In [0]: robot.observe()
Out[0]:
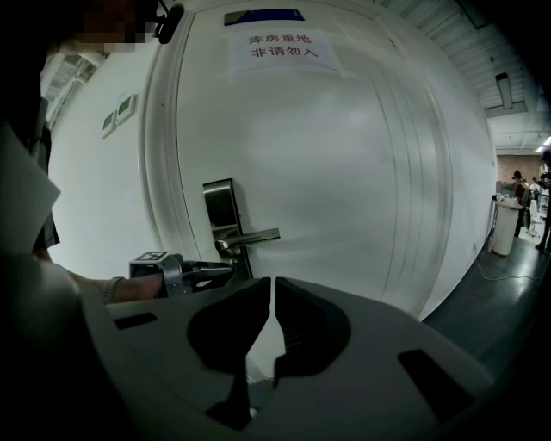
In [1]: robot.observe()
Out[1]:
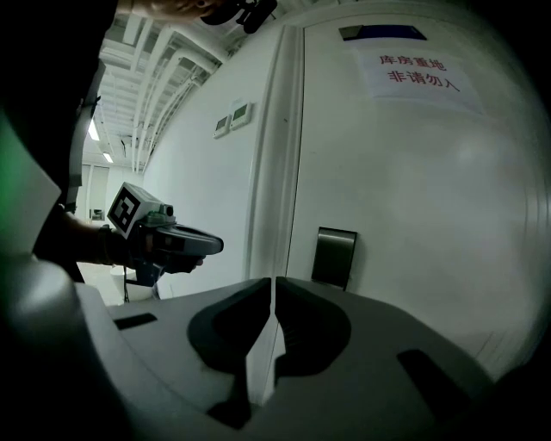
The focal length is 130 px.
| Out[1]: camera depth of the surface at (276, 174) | 0.292 m |
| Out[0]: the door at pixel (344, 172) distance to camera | 0.287 m |
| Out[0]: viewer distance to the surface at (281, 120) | 0.262 m |
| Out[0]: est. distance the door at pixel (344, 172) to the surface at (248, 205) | 0.245 m |
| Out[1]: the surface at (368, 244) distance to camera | 0.196 m |
